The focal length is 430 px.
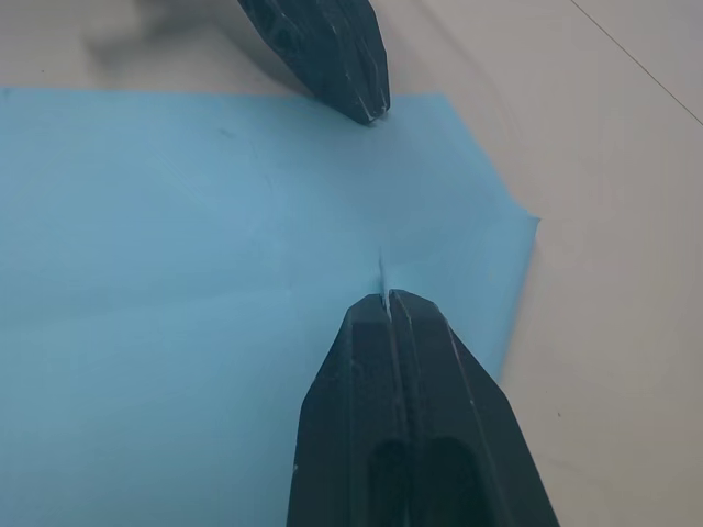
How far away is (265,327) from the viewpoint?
0.315ft

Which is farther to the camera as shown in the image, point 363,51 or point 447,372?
point 363,51

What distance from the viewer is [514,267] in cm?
12.9

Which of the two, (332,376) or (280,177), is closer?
(332,376)

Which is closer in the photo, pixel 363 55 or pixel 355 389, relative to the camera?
pixel 355 389

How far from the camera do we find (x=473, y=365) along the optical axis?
0.228 ft

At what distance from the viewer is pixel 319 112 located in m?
0.147

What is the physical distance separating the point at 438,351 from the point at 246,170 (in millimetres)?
80

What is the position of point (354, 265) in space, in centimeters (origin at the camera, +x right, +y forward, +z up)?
(0.1, 11.1, -0.1)

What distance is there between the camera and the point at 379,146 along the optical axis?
0.465 ft

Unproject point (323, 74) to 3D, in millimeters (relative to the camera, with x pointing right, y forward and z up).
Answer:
(-9, 137, 60)

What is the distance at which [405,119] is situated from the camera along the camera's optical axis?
0.155 m

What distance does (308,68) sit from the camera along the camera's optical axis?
0.454ft

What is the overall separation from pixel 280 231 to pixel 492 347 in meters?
0.062

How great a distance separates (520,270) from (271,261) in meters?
0.075

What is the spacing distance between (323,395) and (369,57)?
0.109m

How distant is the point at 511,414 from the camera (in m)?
0.064

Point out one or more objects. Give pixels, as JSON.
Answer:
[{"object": "sheet", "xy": [165, 240]}]
